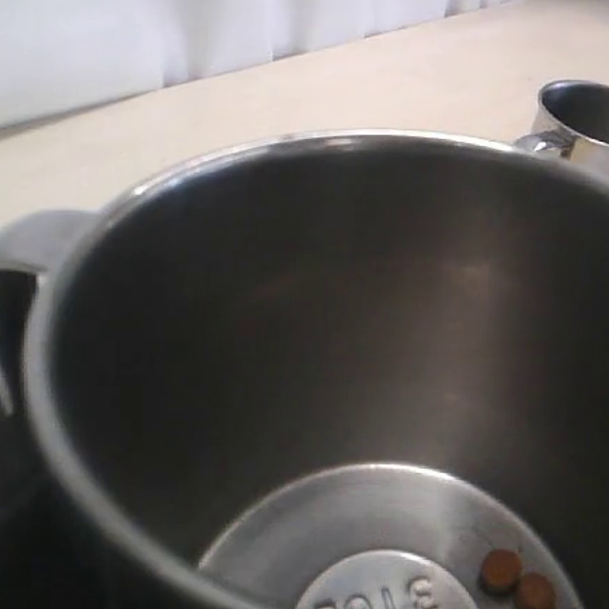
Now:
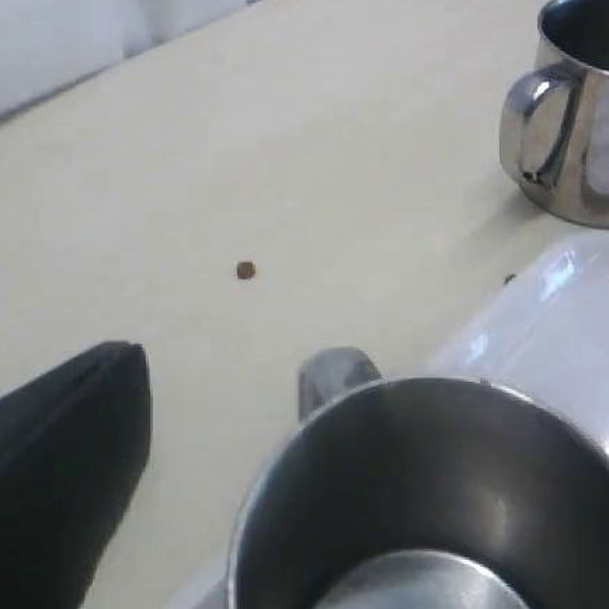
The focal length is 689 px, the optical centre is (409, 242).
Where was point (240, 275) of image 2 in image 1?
hidden
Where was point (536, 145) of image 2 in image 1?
hidden
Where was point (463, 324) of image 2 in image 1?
hidden
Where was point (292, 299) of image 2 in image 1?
hidden
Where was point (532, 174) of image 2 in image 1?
hidden
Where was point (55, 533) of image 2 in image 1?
on the gripper
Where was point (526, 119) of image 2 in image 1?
hidden
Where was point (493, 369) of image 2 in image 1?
hidden
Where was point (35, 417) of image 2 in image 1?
on the gripper
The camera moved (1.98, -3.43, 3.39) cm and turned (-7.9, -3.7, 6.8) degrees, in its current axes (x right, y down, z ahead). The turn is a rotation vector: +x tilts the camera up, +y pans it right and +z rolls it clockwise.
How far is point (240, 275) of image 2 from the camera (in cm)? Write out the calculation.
In image 1: hidden, so can't triangulate
Depth by eye ≈ 27.3 cm
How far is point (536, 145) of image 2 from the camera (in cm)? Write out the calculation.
In image 1: hidden, so can't triangulate
Depth by eye ≈ 28.8 cm
